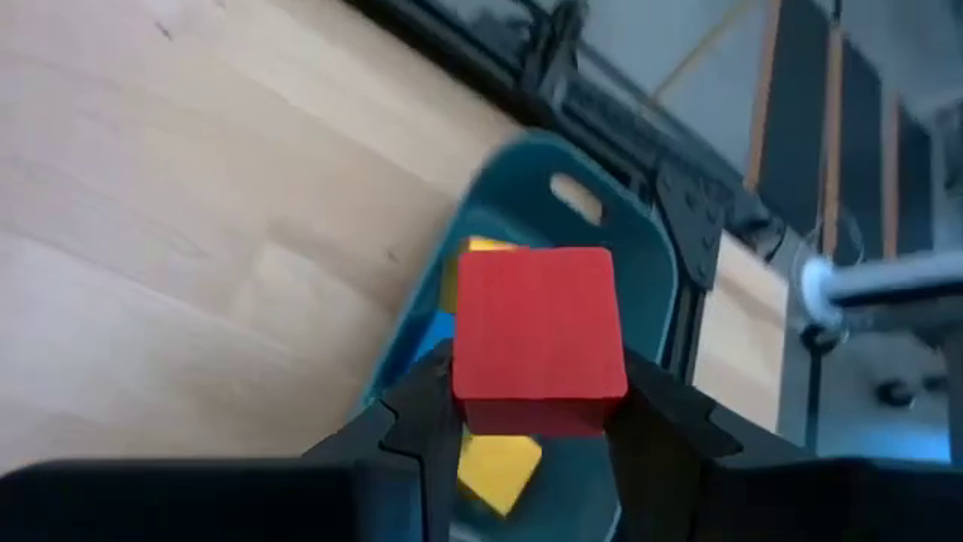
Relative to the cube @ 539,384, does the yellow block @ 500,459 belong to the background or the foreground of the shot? the background
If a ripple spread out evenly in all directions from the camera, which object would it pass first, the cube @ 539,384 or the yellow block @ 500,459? the cube
